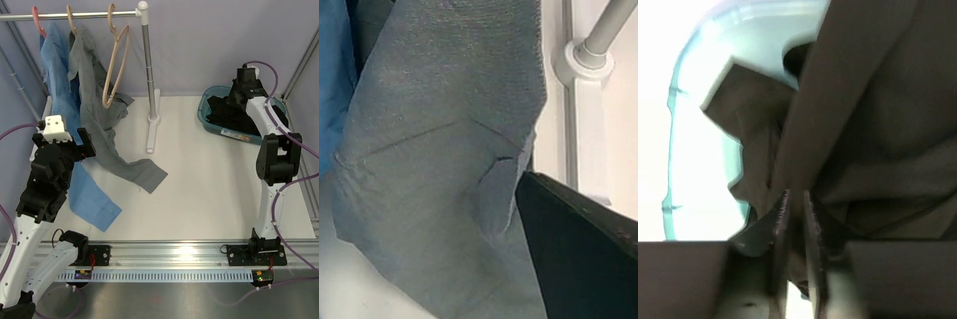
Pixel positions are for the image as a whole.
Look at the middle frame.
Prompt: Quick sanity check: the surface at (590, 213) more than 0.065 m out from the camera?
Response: Yes.

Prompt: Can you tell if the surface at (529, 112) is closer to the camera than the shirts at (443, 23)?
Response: No.

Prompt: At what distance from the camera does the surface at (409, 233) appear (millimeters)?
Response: 346 mm.

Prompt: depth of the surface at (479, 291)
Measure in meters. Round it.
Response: 0.44 m.

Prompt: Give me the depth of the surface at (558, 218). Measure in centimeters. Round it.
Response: 13 cm.

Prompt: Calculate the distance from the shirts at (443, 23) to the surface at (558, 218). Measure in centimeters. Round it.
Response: 9 cm.

